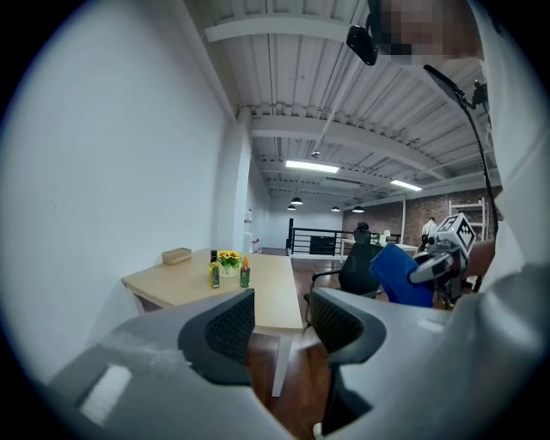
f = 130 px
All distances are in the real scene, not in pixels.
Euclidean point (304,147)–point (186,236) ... 122.0 inches.
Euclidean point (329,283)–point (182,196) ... 111.1 inches.
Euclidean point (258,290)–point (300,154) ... 137.7 inches.
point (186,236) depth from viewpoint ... 42.8 inches.
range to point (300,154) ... 128.7 inches.
